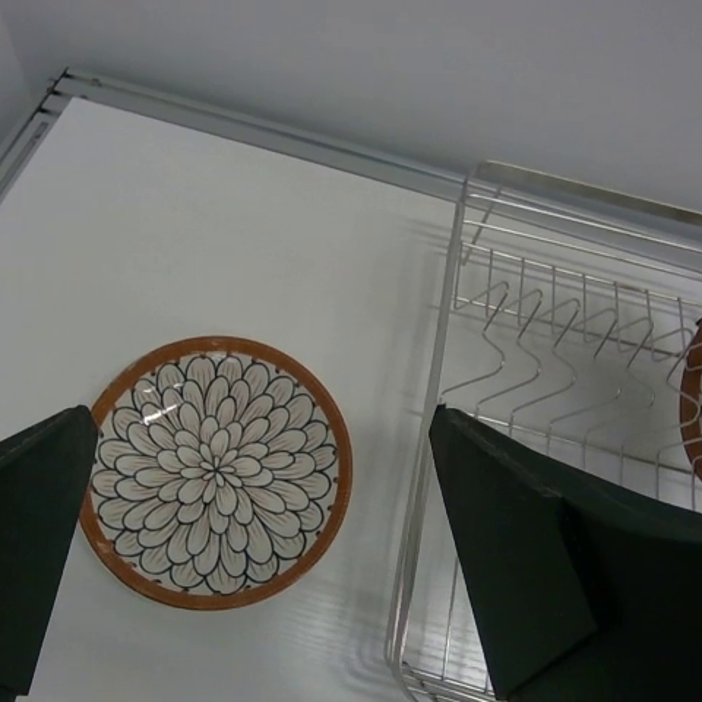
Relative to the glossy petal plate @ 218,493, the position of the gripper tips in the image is higher.
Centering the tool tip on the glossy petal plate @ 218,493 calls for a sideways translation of 4.3 cm to the left.
